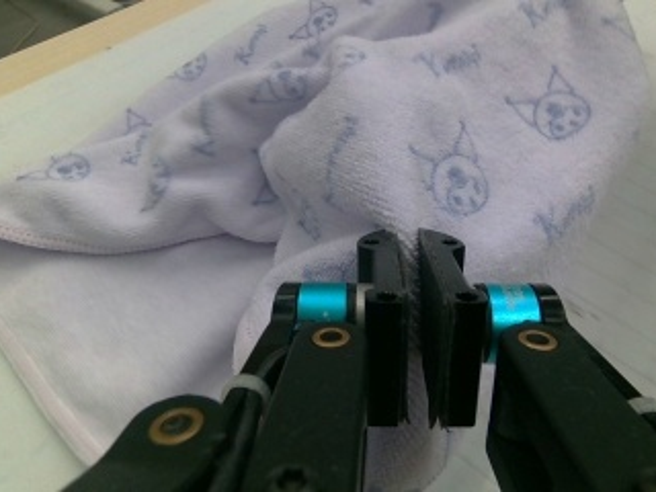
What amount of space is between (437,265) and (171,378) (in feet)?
0.453

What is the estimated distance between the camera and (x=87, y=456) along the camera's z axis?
0.169 meters

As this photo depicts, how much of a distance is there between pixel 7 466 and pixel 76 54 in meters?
0.273

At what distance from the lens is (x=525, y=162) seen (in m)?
0.156

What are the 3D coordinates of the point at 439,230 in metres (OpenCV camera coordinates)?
(0.033, -0.005, 0.129)

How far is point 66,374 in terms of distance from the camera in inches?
7.37

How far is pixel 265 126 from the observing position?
0.200m

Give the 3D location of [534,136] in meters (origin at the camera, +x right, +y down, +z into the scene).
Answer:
(0.078, -0.041, 0.162)

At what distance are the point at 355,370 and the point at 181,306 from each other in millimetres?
158

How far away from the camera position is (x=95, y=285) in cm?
21.0

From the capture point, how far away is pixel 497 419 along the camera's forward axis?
0.234ft

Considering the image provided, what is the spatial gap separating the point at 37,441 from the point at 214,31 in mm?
289

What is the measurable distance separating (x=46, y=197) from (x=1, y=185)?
0.082ft

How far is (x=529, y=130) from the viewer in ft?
0.533

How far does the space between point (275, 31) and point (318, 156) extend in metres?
0.118

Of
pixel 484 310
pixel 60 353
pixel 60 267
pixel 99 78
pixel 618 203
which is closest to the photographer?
pixel 484 310

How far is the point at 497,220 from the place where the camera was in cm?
13.9

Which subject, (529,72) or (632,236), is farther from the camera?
(632,236)

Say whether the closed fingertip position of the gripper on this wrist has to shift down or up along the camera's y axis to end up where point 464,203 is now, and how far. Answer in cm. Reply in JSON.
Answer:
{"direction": "up", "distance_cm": 2.1}

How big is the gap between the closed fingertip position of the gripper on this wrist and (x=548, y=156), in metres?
0.088

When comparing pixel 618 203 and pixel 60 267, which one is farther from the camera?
pixel 618 203

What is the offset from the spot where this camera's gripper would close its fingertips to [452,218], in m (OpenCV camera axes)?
(0.020, -0.016, 0.022)

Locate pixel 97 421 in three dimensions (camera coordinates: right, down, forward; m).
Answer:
(-0.088, 0.067, 0.176)

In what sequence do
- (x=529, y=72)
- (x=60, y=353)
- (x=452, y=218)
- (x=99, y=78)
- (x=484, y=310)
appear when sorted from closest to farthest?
(x=484, y=310)
(x=452, y=218)
(x=529, y=72)
(x=60, y=353)
(x=99, y=78)

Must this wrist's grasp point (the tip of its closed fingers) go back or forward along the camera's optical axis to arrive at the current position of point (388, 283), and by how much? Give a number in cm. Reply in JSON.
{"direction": "back", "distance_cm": 2.9}

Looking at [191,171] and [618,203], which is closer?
[191,171]

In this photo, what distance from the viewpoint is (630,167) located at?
10.11 inches
